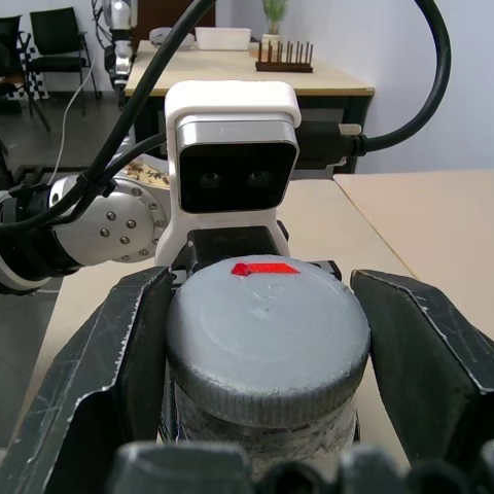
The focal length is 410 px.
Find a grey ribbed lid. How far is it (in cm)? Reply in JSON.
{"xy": [269, 349], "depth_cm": 8.1}
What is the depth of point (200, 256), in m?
0.158
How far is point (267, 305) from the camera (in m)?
0.092
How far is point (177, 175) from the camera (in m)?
0.143
